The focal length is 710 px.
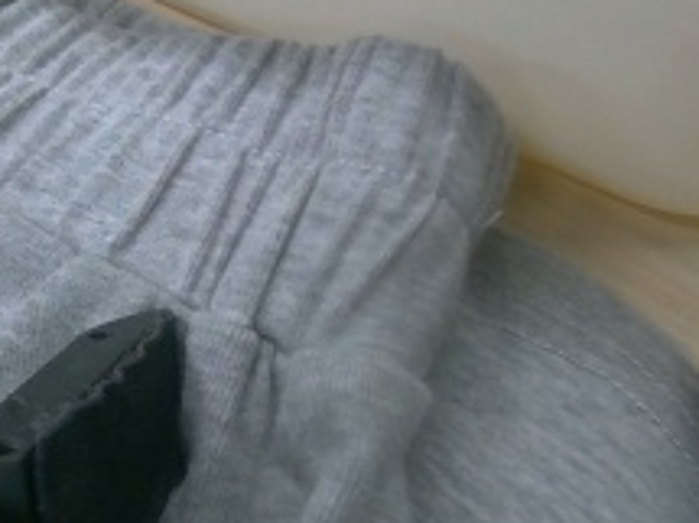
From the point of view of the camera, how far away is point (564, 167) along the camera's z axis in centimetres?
12.7

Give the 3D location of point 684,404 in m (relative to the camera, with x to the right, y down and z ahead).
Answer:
(0.044, 0.019, 0.089)

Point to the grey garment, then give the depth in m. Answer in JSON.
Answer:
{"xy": [190, 235], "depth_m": 0.095}

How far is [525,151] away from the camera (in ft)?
0.429

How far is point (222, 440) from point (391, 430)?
2.0 centimetres

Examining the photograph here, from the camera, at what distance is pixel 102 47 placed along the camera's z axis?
4.76 inches

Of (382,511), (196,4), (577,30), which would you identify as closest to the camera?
(382,511)

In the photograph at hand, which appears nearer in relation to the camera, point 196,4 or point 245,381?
point 245,381

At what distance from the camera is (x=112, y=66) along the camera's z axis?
11.7cm

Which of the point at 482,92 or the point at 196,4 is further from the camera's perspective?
the point at 196,4

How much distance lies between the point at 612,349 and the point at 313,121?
0.172 feet

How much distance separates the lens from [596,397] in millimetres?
90

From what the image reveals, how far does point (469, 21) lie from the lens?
11.3 centimetres

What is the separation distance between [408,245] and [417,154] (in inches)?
0.55

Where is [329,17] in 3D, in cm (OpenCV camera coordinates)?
(-0.3, -4.0, 11.9)

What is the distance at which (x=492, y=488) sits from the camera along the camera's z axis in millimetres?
84

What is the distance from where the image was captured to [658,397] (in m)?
0.090

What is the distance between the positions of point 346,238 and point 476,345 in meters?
0.023

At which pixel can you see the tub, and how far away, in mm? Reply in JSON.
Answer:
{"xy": [512, 21], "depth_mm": 108}
